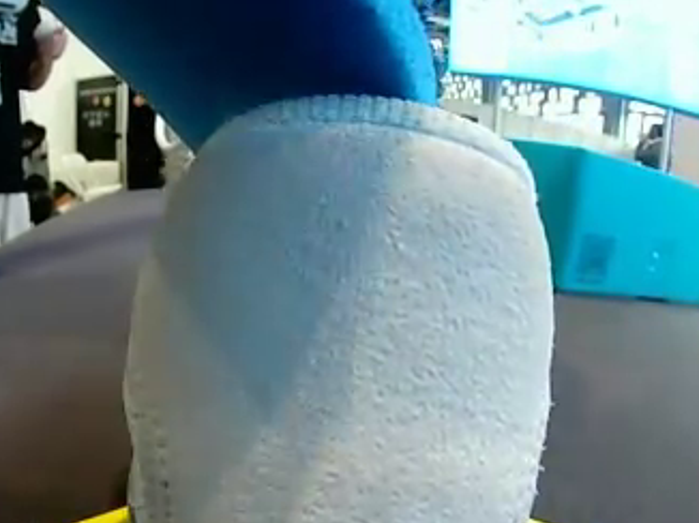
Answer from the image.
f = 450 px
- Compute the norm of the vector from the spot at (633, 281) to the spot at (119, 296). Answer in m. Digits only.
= 0.490
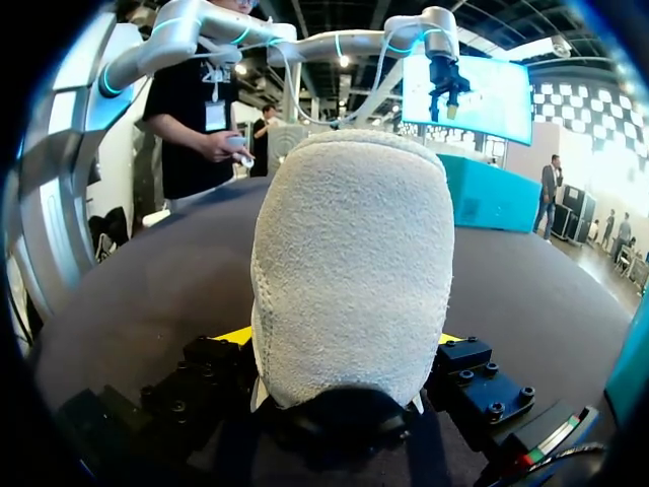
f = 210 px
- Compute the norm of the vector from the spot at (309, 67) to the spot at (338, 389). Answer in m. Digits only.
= 6.694
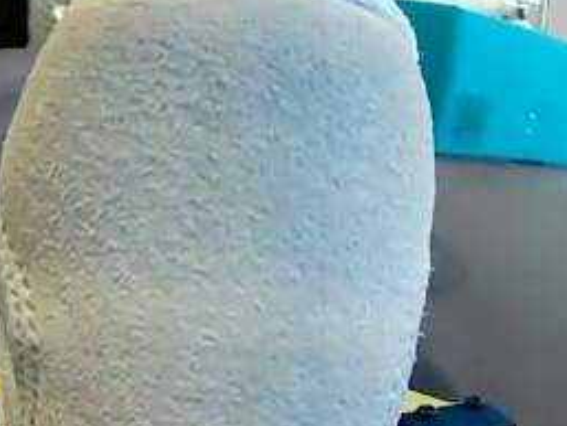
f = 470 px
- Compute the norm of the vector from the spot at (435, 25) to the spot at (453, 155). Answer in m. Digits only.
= 0.125
